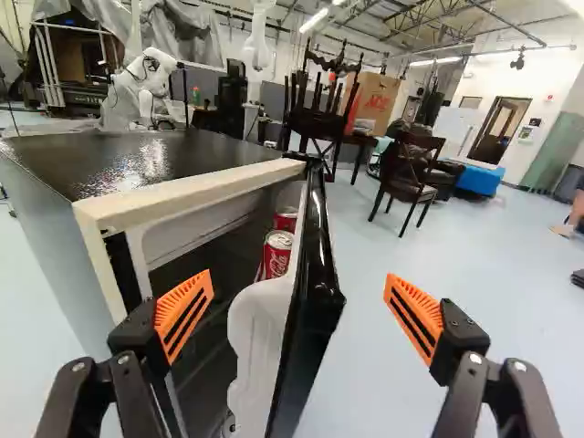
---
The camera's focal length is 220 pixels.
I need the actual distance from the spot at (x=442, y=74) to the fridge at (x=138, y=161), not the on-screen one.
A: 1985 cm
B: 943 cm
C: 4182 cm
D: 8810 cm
B
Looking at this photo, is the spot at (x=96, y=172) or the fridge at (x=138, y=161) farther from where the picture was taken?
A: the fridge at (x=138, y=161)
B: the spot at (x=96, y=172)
A
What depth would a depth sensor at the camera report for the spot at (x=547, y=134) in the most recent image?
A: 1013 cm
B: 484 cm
B
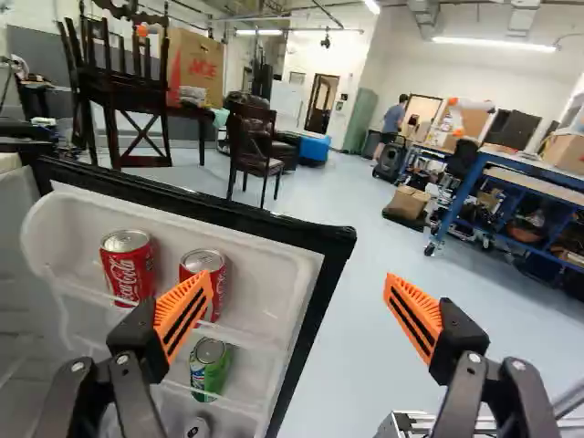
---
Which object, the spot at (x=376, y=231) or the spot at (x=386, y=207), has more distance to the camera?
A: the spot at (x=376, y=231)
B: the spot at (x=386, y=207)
B
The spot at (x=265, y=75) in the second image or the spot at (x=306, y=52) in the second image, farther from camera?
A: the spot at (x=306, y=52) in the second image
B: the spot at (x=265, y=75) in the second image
A
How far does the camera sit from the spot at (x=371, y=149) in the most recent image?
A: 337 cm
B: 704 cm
B
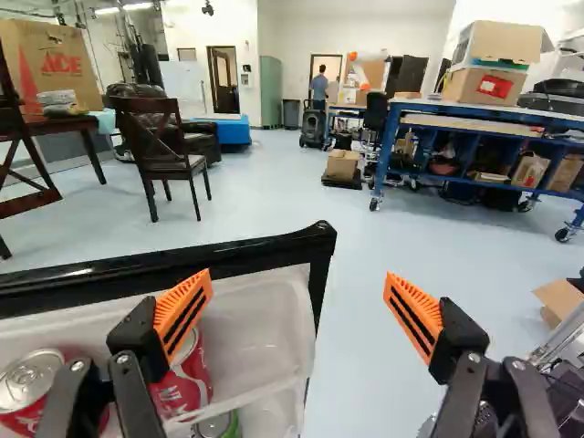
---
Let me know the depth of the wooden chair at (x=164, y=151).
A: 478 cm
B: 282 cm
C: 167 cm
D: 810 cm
C
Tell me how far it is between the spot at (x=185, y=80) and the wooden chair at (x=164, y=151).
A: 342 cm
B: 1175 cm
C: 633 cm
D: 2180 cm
C
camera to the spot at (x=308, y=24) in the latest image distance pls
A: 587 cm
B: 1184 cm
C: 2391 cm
A
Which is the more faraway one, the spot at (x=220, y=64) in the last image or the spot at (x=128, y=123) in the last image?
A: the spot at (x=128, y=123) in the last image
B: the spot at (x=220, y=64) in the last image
B
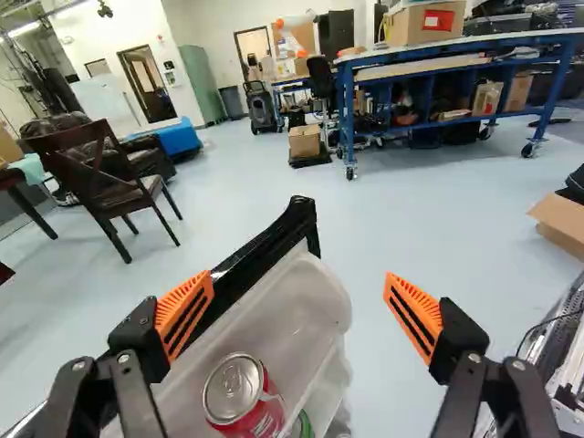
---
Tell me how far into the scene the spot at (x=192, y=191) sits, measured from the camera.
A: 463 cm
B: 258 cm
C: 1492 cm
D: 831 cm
B
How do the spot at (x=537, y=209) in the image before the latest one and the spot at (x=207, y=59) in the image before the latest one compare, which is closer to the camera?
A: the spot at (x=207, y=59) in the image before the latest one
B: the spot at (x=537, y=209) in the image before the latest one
B
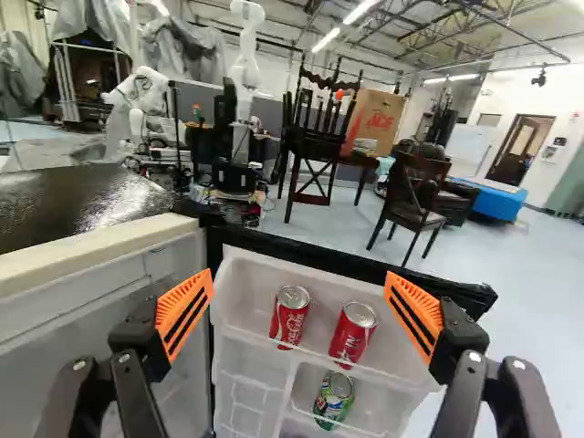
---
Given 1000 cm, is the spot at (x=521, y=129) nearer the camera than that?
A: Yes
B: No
A
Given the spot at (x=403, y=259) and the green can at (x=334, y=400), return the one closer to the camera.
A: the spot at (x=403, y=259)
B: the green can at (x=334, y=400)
B
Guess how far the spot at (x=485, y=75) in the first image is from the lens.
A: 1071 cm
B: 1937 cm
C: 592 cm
C
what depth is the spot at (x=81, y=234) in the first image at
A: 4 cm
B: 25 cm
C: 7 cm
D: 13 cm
B
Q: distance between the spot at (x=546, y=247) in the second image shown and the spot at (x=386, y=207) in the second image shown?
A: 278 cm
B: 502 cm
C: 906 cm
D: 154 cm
D
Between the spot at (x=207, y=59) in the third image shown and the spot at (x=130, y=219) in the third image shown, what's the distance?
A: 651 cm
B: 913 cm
A
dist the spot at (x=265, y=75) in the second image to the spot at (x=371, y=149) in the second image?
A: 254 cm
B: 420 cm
B
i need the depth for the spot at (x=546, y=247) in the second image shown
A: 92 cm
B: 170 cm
B
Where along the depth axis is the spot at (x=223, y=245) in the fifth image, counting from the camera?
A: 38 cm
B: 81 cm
A
